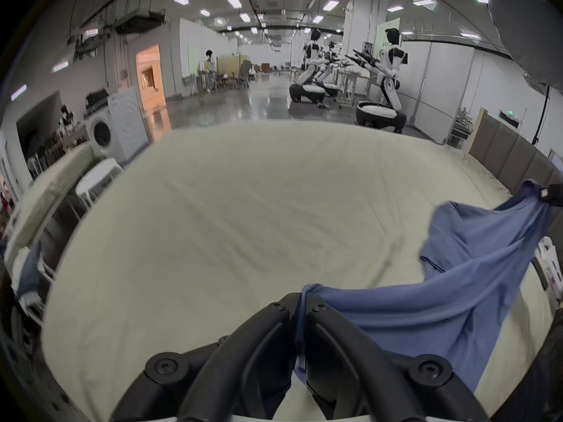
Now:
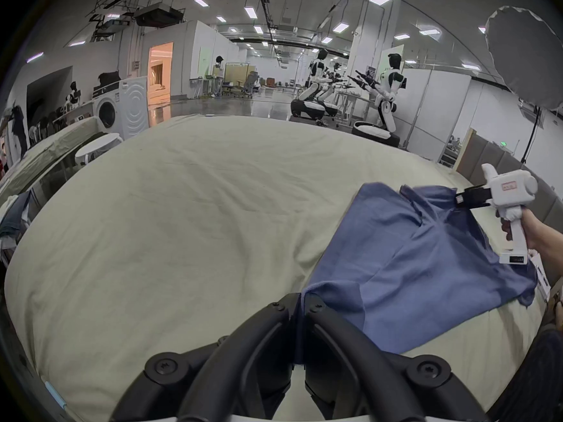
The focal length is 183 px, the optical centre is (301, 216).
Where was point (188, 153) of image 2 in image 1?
[186, 190]
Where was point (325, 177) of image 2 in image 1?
[336, 205]
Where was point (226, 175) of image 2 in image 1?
[231, 221]
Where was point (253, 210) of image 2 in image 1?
[265, 269]
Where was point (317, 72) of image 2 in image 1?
[312, 54]
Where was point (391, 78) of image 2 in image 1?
[391, 54]
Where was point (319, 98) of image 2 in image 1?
[318, 79]
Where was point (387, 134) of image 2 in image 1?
[393, 112]
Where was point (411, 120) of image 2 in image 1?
[415, 95]
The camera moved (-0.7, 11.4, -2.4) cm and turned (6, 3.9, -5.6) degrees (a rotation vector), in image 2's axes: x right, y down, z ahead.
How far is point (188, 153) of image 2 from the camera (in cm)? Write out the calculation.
Match in image 1: (186, 190)
Lens distortion: too large to triangulate
Estimated depth ≈ 41.0 cm
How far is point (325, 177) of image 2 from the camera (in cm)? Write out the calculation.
Match in image 1: (336, 205)
Lens distortion: small
With the camera's turn undone = (336, 205) rotated by (-6, -3.9, 5.6) degrees = (323, 227)
Shift in y = 227 − 177 = 50 px
Pixels from centre = 227 − 216 = 11 px
Depth = (focal length × move down − pixels from centre × move ahead) / shift = (183 × 11.4 − 11 × (-2.4)) / 50 = (2086.2 − (-26.4)) / 50 = 2112.6 / 50 = 42.3 cm
